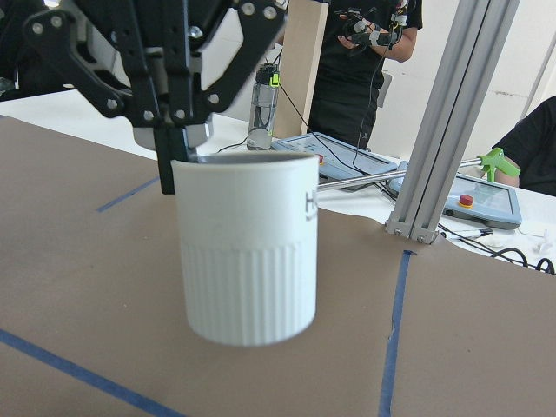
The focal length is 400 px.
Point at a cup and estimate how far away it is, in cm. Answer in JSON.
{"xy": [248, 208], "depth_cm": 17.8}
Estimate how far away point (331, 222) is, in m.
0.601
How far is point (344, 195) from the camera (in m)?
0.941
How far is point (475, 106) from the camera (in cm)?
48.2
